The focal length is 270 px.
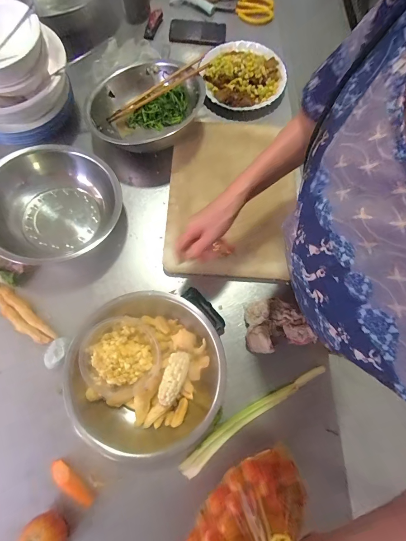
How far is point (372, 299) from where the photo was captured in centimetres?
22.1

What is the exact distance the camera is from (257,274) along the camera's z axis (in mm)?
604

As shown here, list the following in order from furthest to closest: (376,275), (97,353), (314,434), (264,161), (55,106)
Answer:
(55,106) → (314,434) → (97,353) → (264,161) → (376,275)

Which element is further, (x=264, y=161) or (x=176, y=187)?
(x=176, y=187)

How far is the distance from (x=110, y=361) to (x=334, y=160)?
45.7 cm

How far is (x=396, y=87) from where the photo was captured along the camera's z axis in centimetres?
19.4

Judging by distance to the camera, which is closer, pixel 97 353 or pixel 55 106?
pixel 97 353

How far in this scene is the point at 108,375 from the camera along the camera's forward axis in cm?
48.5

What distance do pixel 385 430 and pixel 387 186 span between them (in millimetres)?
521

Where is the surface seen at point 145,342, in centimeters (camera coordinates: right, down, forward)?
(-11.0, 13.8, 52.5)

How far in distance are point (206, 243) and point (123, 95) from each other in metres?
0.504

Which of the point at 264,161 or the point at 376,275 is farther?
the point at 264,161

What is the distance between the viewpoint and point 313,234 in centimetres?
26.5

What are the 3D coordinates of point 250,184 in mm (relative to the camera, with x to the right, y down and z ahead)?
(74, -135, 428)

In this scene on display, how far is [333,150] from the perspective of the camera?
9.33 inches

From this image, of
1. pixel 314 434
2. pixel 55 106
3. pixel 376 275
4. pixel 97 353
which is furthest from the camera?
pixel 55 106

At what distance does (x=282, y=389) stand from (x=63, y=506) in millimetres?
456

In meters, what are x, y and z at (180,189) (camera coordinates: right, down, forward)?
(-0.053, -0.191, 0.639)

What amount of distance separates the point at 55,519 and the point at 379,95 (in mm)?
723

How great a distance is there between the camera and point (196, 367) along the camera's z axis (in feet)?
1.716

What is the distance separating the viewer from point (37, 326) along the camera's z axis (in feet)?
1.815

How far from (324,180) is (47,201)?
2.003 feet

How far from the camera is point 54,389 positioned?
22.61 inches
